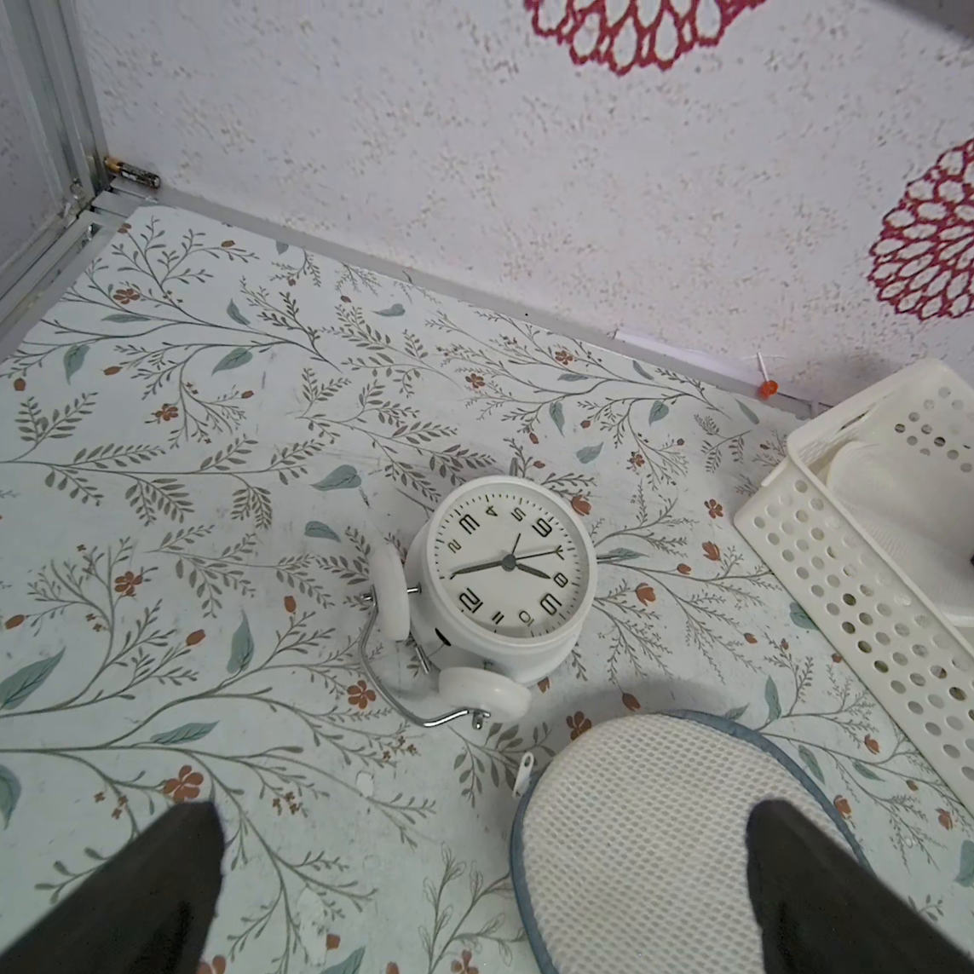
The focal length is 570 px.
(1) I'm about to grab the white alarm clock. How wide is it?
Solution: roughly 0.117 m
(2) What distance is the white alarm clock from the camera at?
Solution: roughly 0.312 m
